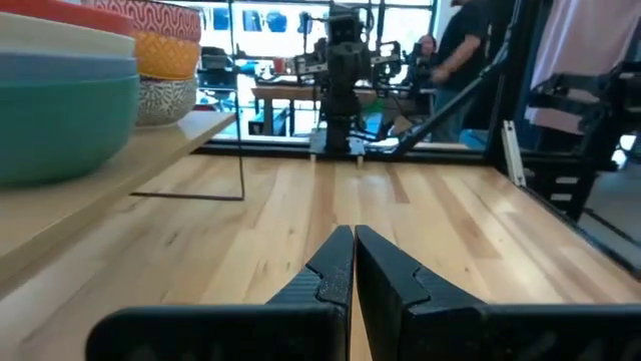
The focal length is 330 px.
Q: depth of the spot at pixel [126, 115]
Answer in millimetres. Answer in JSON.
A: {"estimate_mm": 252}
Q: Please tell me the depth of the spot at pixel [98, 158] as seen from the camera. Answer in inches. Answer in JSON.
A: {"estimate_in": 9.8}
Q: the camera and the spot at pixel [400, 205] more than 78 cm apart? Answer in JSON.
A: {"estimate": false}
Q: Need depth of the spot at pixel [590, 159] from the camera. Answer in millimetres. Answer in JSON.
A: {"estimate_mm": 730}
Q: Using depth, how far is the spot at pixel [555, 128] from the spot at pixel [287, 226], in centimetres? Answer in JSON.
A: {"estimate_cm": 329.9}
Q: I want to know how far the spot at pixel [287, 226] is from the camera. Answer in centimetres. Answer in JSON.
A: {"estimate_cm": 48.7}
